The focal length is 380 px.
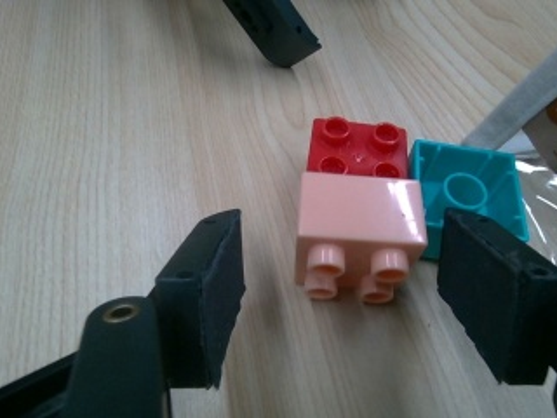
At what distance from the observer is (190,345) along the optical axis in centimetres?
6.7

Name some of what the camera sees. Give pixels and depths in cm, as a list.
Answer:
- counter [72, 131]: 14.9 cm
- pink brick [361, 229]: 8.9 cm

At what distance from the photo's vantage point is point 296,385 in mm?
101

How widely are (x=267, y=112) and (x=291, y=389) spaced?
10.3cm

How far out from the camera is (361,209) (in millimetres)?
92

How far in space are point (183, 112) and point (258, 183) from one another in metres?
0.046

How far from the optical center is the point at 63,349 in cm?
10.7

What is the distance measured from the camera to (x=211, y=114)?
15.4 centimetres

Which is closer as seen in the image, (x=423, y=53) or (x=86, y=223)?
(x=86, y=223)

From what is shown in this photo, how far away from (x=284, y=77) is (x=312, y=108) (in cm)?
2.2

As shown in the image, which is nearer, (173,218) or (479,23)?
(173,218)

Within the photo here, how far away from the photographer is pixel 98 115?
15.4cm

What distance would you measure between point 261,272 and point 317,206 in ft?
0.116

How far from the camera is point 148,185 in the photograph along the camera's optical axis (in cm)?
13.6

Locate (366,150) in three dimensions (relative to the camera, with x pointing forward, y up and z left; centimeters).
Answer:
(11.9, 1.9, -2.8)

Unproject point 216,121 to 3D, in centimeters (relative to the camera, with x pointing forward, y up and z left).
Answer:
(15.2, 3.5, 2.4)

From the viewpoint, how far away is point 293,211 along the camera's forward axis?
13.0cm

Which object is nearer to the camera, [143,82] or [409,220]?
[409,220]
